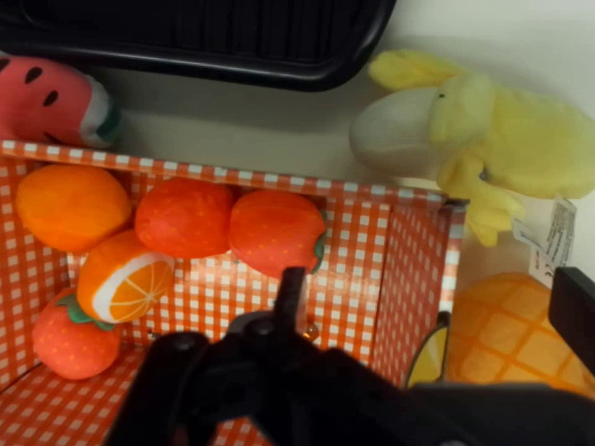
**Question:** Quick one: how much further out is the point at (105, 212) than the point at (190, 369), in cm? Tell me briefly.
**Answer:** 16.8 centimetres more distance.

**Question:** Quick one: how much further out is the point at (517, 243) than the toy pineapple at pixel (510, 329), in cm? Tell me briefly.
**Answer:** 5.3 centimetres more distance.

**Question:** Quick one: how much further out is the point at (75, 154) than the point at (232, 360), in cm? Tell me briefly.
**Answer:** 8.2 centimetres more distance.

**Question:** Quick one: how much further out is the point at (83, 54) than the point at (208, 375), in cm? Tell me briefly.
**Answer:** 16.3 centimetres more distance.

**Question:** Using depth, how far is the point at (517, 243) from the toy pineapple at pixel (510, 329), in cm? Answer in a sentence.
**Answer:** I'd say 7.1 centimetres.

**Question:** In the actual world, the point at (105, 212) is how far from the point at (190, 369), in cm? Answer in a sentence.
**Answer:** It's about 19.2 centimetres.

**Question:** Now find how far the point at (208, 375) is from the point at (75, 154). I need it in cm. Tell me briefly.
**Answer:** Somewhere around 12.8 centimetres.

